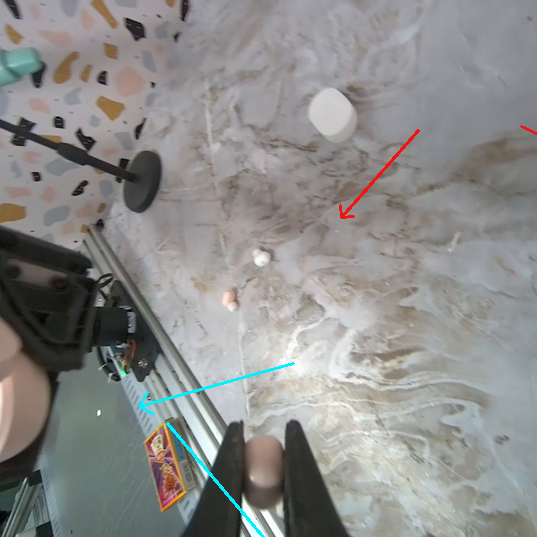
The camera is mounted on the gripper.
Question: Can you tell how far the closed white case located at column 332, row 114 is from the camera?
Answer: 0.324 meters.

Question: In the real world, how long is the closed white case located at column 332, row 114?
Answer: 0.063 meters.

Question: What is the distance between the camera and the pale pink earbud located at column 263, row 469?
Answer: 0.082 meters.

